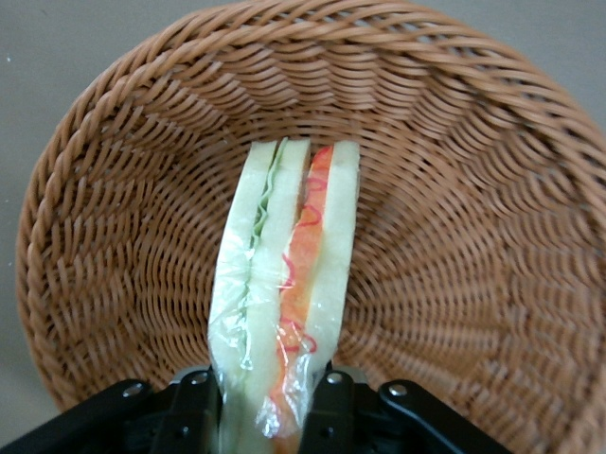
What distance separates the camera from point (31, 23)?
0.652ft

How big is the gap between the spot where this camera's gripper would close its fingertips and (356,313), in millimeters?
70

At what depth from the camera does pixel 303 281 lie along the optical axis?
5.02 inches

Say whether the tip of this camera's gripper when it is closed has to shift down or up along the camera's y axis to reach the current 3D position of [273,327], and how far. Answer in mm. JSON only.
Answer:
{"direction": "up", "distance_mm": 21}

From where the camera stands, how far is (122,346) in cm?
22.3

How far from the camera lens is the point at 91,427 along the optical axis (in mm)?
94

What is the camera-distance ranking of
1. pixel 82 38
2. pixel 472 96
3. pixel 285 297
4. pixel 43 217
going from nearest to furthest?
pixel 285 297 → pixel 472 96 → pixel 43 217 → pixel 82 38

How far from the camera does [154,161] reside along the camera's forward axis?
191mm

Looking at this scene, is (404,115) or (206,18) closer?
(206,18)

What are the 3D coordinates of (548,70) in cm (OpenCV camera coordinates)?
(12.1, -8.1, 18.2)

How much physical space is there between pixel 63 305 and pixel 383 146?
0.188m

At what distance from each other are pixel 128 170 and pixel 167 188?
0.024 metres

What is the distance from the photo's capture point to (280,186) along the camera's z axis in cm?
14.2

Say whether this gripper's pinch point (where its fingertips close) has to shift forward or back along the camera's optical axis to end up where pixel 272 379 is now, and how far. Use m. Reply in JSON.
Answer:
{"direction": "back", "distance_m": 0.046}

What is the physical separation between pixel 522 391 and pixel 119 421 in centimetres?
19.8

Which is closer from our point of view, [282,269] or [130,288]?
[282,269]

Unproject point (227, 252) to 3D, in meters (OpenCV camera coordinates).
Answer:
(-0.028, 0.007, 0.132)

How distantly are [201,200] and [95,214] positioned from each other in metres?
0.054

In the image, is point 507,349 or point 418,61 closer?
point 418,61

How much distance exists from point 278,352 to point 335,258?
38mm

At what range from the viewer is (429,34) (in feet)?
0.443

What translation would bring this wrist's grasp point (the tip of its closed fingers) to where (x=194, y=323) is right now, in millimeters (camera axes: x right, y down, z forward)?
(-56, 4, 62)

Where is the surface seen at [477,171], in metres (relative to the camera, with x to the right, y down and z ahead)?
(0.085, -0.030, 0.181)

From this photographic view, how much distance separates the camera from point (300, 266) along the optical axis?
129 millimetres

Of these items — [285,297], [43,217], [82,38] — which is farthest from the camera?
[82,38]

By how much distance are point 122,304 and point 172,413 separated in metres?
0.150

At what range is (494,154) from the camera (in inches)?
6.50
